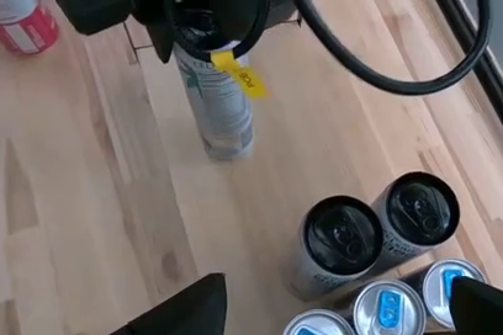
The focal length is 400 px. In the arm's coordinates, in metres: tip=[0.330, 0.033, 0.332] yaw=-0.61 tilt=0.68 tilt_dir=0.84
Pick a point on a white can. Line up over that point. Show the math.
White can: pixel (220, 102)
Going straight down, the gripper lands at: (301, 325)
Error right in the picture ≈ -0.070 m
Error up in the picture ≈ 0.183 m
Picture right, in the arm's axes = (cos(yaw), sin(yaw)) = (cos(-0.61), sin(-0.61)) = (0.820, -0.573)
Picture up, in the arm's axes = (-sin(yaw), cos(yaw)) = (0.573, 0.820)
Move = error right · picture right + error up · picture up = -0.070 · (0.820, -0.573) + 0.183 · (0.573, 0.820) = (0.047, 0.190) m
Goal = tip + move = (0.330, 0.033) + (0.047, 0.190) = (0.377, 0.223) m
Length of the move = √(0.047² + 0.190²) = 0.196 m
Lined up already (within 0.02 m)? 0.196 ≥ 0.02, so no
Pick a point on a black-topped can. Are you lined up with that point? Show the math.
Black-topped can: pixel (340, 248)
Going straight down, the gripper lands at: (301, 325)
Error right in the picture ≈ 0.024 m
Error up in the picture ≈ 0.048 m
Picture right, in the arm's axes = (cos(yaw), sin(yaw)) = (cos(-0.61), sin(-0.61)) = (0.820, -0.573)
Picture up, in the arm's axes = (-sin(yaw), cos(yaw)) = (0.573, 0.820)
Move = error right · picture right + error up · picture up = 0.024 · (0.820, -0.573) + 0.048 · (0.573, 0.820) = (0.047, 0.026) m
Goal = tip + move = (0.330, 0.033) + (0.047, 0.026) = (0.377, 0.059) m
Length of the move = √(0.047² + 0.026²) = 0.054 m
Lined up (within 0.02 m)? 0.054 ≥ 0.02, so no
